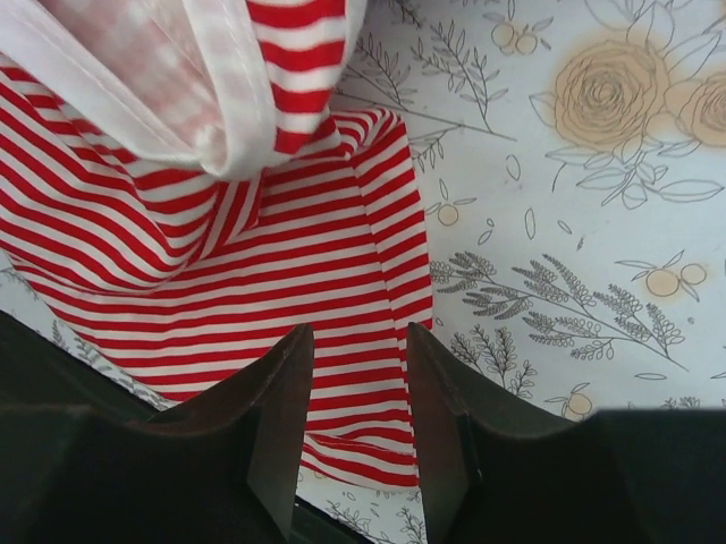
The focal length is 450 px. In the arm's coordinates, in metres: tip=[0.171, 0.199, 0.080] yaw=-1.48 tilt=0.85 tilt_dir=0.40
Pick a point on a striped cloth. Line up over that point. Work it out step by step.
Striped cloth: at (140, 266)
Spot straight below the gripper: (400, 311)
Offset right in the image: about -0.090 m
Offset up in the image: about 0.021 m
Image right, in the arm's axes = (cos(yaw), sin(yaw)) = (cos(-1.48), sin(-1.48)) = (0.091, -0.996)
Image up, in the arm's axes = (-sin(yaw), cos(yaw)) = (0.996, 0.091)
Move = offset right * image right + offset up * image up = -0.090 * (0.091, -0.996) + 0.021 * (0.996, 0.091) = (0.013, 0.092) m
Target = tip + move = (0.171, 0.199) + (0.013, 0.092) = (0.184, 0.291) m
Distance to move = sqrt(0.013^2 + 0.092^2) = 0.093 m
Lined up before the move (within 0.02 m)? 0.093 >= 0.02, so no
